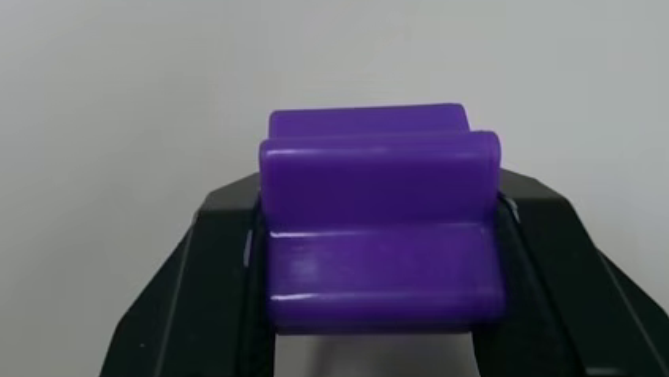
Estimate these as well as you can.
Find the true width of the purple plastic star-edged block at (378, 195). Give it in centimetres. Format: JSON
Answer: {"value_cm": 2.9}
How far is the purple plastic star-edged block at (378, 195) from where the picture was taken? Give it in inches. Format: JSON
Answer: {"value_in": 3.1}
